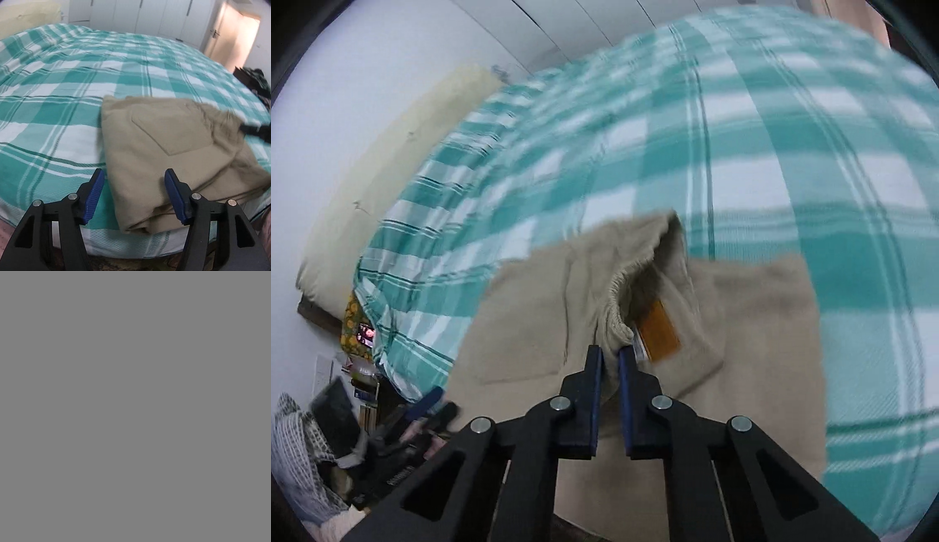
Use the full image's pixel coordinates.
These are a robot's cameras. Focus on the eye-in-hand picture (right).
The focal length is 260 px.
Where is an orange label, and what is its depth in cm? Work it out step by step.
Location: (661, 333)
Endpoints: (641, 338), (672, 325)
Apparent size = √((672 - 641)² + (338 - 325)²) = 34 px
True size ≈ 2.3 cm
Distance = focal length · true size / apparent size = 260 · 2.3 / 34 = 17.6 cm
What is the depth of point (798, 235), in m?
0.173
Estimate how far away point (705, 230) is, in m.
0.226
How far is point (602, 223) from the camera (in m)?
0.308
